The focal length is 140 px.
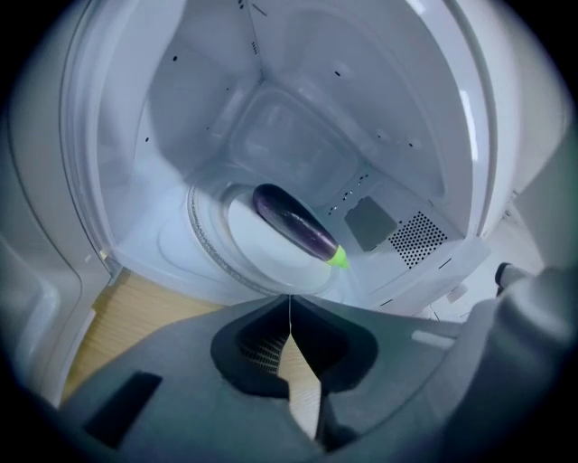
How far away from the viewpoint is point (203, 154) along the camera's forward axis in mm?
174

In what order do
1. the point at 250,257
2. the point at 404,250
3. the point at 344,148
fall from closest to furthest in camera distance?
the point at 250,257 < the point at 404,250 < the point at 344,148

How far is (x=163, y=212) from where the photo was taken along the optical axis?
4.01 inches

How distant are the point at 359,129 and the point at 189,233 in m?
0.281

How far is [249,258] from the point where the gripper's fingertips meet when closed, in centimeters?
5.9

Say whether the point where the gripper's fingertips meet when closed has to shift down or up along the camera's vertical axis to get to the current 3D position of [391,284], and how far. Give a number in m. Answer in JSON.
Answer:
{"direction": "down", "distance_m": 0.023}

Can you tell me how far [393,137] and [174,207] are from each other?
0.281 m

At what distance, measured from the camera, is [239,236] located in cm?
14.6

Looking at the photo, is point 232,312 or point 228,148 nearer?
point 232,312

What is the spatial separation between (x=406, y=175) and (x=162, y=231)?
322mm

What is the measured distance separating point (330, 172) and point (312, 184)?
51 mm

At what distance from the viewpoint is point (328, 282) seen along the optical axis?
177mm

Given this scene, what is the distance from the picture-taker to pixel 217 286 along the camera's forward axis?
0.322 ft

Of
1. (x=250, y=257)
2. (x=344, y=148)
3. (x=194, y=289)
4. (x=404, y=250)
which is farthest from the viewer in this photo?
(x=344, y=148)

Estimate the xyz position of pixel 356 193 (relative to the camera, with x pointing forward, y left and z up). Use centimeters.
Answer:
(28.2, -14.9, 8.2)

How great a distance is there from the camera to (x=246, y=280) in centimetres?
11.4

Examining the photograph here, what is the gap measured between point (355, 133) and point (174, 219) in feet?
0.971

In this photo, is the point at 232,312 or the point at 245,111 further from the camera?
the point at 245,111

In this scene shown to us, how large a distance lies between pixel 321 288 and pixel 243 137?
292mm

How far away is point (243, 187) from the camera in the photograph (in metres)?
0.217

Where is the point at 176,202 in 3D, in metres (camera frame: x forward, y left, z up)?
(0.118, 0.119, 0.029)

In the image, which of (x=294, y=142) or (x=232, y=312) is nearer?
(x=232, y=312)

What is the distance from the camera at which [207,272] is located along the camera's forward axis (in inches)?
3.86

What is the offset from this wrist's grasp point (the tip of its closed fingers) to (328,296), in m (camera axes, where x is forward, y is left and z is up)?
(0.053, -0.042, -0.033)

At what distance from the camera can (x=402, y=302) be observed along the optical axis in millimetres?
159

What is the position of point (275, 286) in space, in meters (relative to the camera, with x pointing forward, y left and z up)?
(0.128, 0.014, -0.056)

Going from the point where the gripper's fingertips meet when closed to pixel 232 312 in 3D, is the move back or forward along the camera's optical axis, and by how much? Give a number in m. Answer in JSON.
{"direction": "back", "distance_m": 0.038}
